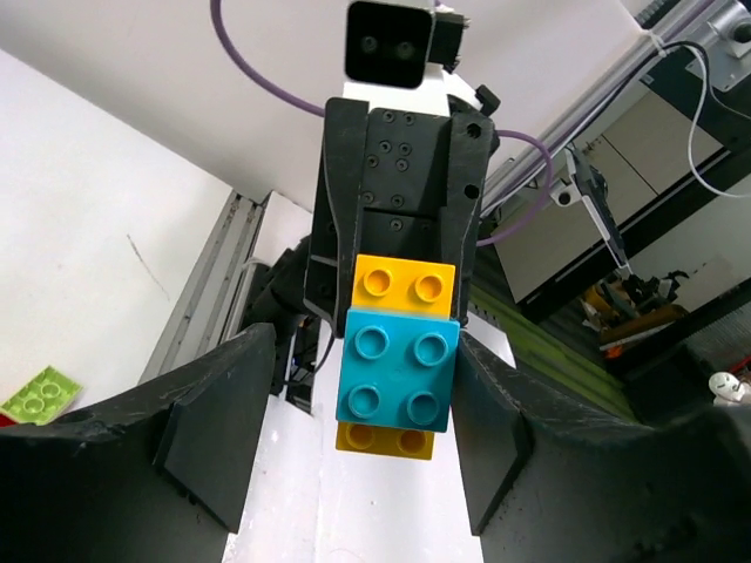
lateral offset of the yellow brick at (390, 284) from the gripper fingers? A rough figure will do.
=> 1 cm to the right.
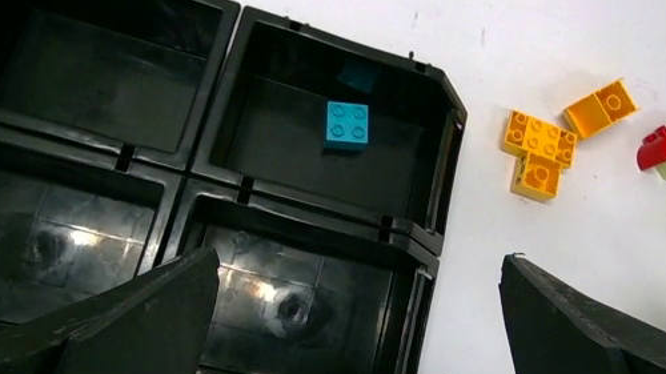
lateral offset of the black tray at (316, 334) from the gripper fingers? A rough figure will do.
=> 4 cm to the left.
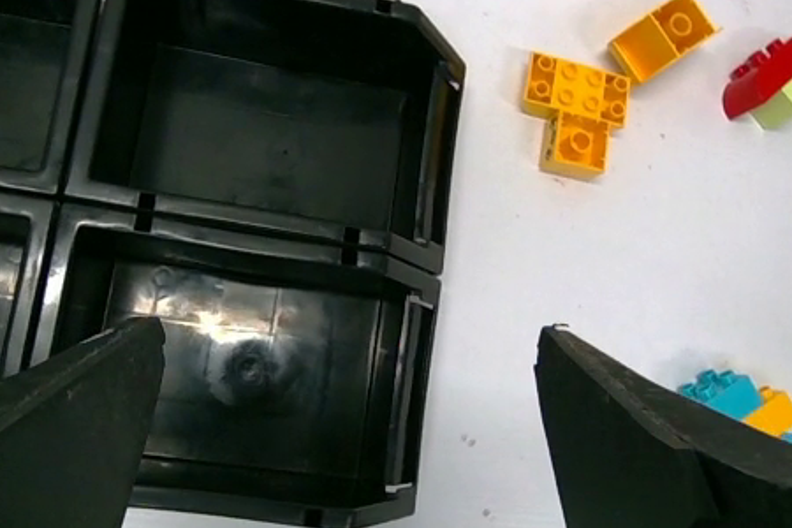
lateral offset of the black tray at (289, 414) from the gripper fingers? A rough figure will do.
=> 4 cm to the left.
